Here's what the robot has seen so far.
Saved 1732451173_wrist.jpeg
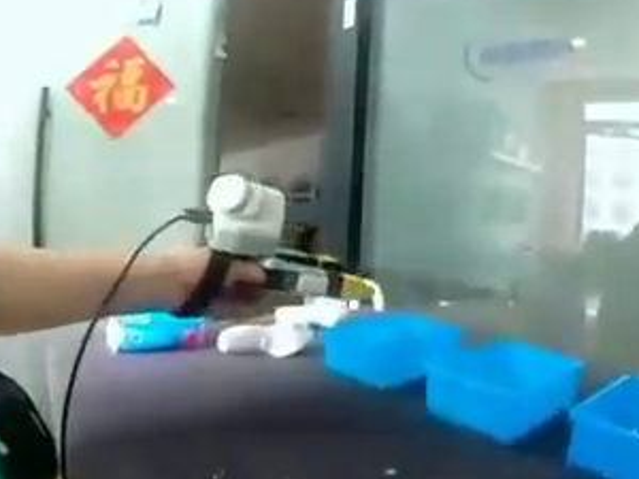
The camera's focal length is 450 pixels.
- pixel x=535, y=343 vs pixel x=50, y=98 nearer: Pixel x=535, y=343
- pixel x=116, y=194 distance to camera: 1.69 m
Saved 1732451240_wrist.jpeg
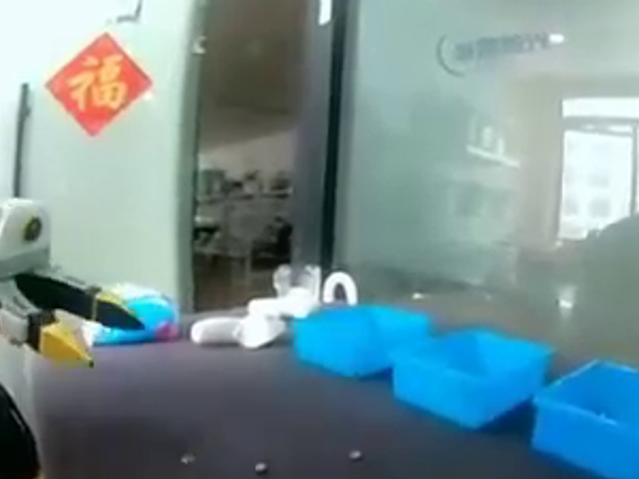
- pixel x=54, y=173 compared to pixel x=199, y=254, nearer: Pixel x=54, y=173
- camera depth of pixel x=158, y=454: 0.32 m
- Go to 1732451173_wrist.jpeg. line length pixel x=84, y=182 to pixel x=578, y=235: 1.67 m
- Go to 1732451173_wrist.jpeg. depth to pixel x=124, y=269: 0.39 m
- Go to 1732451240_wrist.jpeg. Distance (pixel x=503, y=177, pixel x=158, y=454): 0.67 m
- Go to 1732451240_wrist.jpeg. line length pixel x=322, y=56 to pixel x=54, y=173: 1.16 m
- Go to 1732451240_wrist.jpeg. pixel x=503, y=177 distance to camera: 0.73 m
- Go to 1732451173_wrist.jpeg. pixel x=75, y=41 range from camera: 1.54 m
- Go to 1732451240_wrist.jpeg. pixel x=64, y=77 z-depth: 1.54 m
